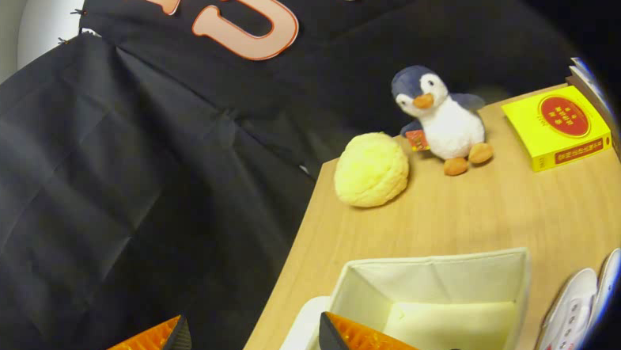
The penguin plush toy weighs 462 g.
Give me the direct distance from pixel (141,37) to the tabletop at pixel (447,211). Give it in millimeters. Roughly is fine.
1105
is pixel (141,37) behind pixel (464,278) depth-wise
yes
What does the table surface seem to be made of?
Light-coloured wood or wood laminate
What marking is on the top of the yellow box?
A red oval with writing
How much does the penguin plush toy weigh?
The penguin plush toy weighs 462 g.
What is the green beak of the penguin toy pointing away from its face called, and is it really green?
It's a beak, but it's orange
